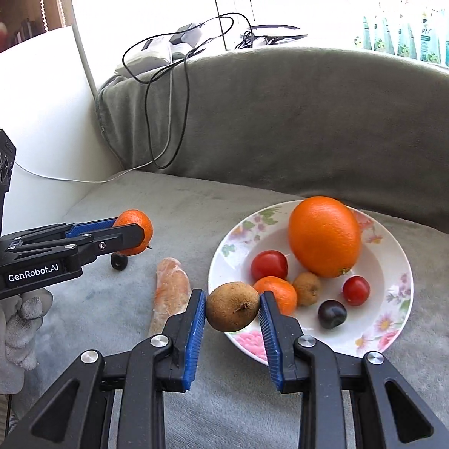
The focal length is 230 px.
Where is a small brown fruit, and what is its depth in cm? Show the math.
Pixel: (233, 312)
Edges: (232, 282), (232, 332)
Span in pixels = 332 - 282 = 50 px
True span ≈ 2.5 cm
Depth = focal length · true span / span in pixels = 230 · 2.5 / 50 = 11.5 cm
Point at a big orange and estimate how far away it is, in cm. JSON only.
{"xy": [325, 236], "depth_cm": 17.0}
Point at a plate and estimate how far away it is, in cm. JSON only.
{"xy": [398, 264], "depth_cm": 16.6}
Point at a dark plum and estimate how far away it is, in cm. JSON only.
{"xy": [332, 314], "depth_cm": 15.9}
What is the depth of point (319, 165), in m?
0.277
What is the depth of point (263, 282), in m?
0.174
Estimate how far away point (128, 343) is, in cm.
18.9
